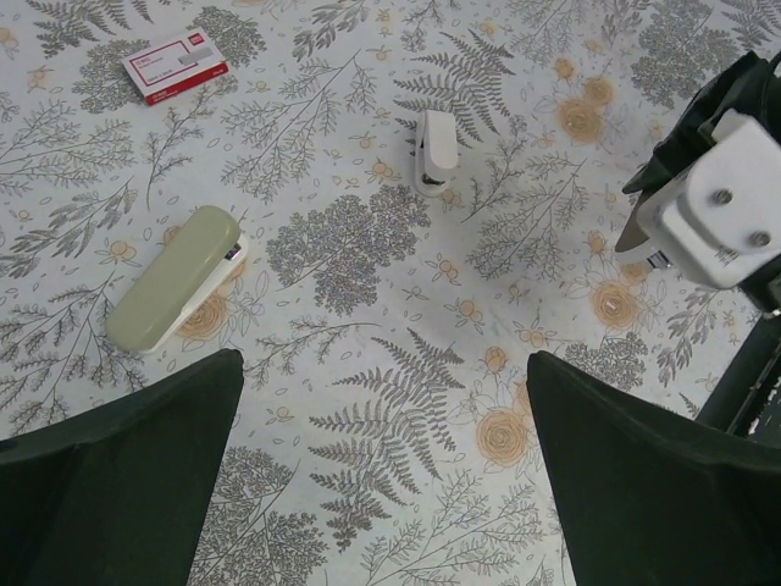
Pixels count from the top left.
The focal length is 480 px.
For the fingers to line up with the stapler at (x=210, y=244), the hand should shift 11 centimeters to the left.
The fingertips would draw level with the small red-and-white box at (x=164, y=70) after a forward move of 28 centimeters.
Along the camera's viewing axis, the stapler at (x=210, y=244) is 30 centimeters out.
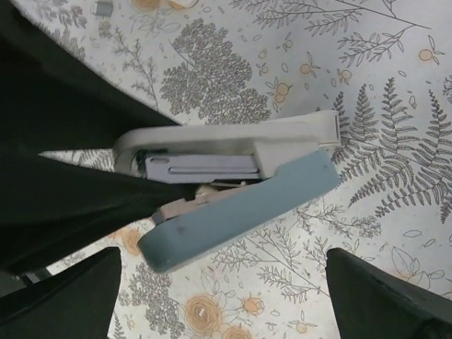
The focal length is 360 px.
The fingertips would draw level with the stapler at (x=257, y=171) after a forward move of 4 centimeters.
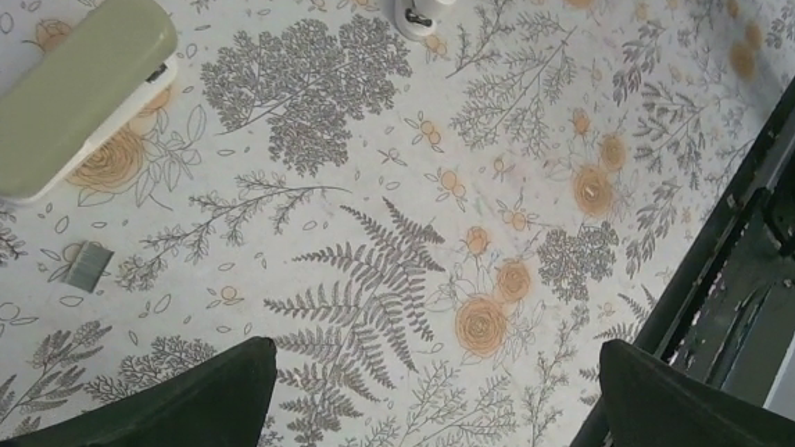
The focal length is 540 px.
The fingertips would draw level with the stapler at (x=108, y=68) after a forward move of 13 centimeters.
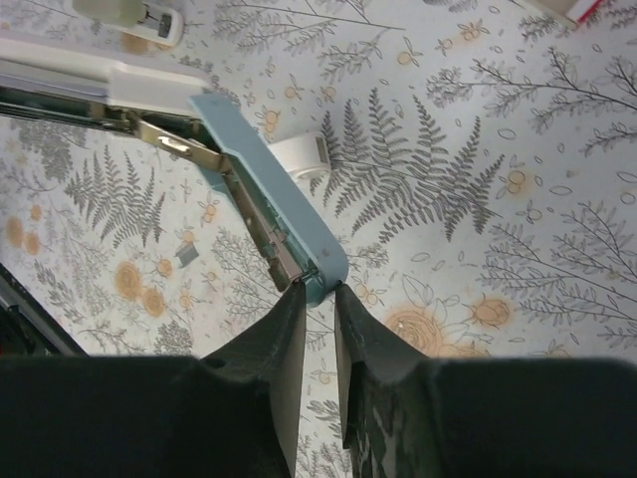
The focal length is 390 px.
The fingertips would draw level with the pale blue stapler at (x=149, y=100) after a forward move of 6 centimeters.
